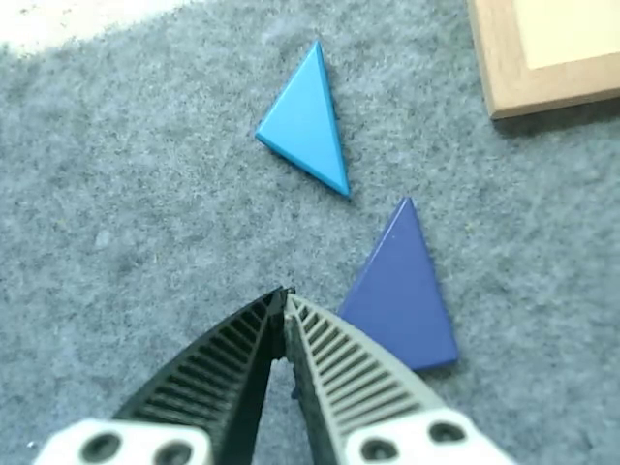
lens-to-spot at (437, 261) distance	0.13 metres
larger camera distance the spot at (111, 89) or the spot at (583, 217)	The spot at (111, 89)
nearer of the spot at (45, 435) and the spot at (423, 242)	The spot at (423, 242)
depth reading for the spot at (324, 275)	0.13 metres
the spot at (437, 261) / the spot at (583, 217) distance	0.04 metres
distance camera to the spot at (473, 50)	0.13 metres
